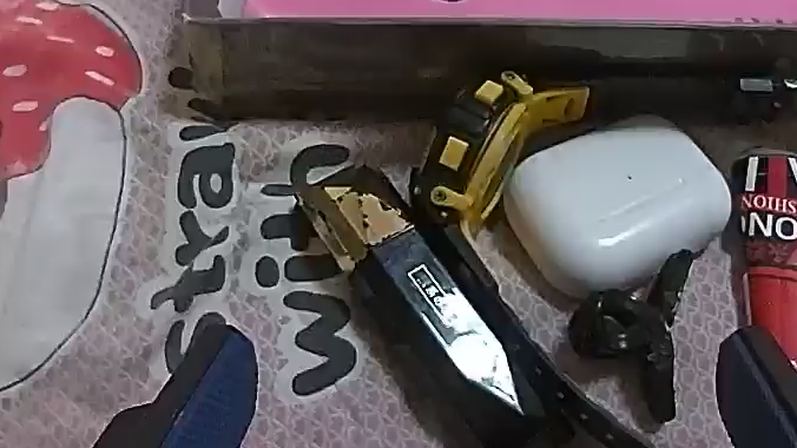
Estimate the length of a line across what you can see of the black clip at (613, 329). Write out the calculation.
Physical size ≈ 2.5 cm
Edge pixels: (568, 323), (672, 337)
Size in the image = √((672 − 568)² + (337 − 323)²) = 105 px
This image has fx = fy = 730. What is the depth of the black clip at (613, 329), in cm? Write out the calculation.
Depth = focal length × physical size / size in the image = 730 × 2.5 / 105 = 17.4 cm
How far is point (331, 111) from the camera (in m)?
0.199
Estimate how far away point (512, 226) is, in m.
0.189
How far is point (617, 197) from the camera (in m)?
0.185
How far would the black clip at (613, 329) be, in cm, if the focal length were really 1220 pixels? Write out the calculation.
Depth = focal length × physical size / size in the image = 1220 × 2.5 / 105 = 29.0 cm
